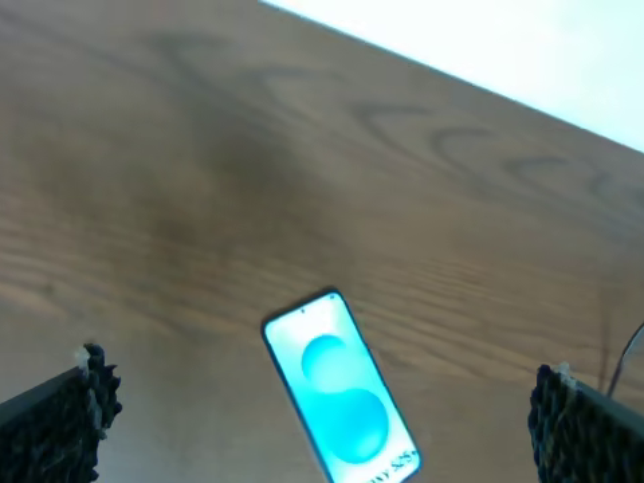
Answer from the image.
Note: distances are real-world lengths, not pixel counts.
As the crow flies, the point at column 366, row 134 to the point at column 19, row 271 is 320 mm.
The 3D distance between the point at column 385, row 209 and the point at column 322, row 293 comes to 109 mm.
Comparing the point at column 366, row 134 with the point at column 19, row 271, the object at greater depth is the point at column 366, row 134.
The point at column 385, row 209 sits 423 mm from the camera.
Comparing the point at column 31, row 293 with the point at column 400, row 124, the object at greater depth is the point at column 400, row 124.
